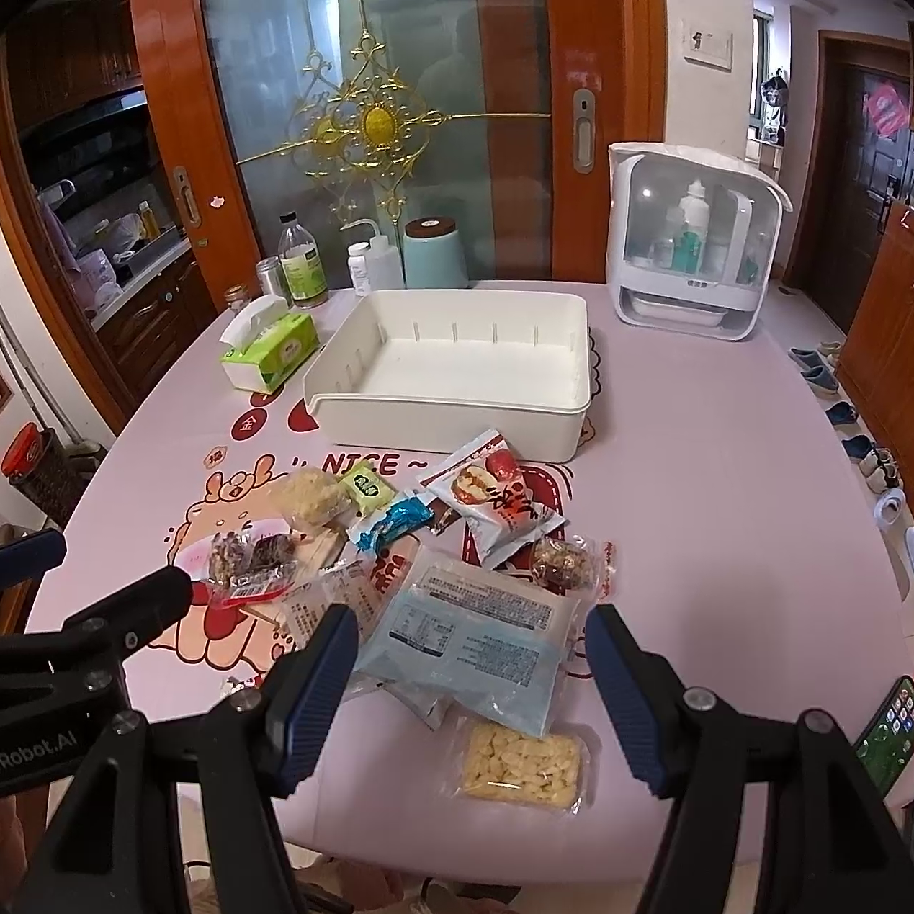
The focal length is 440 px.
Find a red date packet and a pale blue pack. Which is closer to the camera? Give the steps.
Red date packet: pixel (492, 498), depth ≈ 39.6 cm
Pale blue pack: pixel (477, 634), depth ≈ 31.6 cm
Compare the depths: 31.6 < 39.6
Closer to the camera: pale blue pack
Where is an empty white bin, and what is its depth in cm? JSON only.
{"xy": [456, 426], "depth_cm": 44.7}
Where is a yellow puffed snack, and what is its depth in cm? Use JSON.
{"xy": [521, 764], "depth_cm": 26.8}
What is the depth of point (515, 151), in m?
0.591
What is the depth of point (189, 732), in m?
0.069
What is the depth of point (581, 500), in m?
0.442
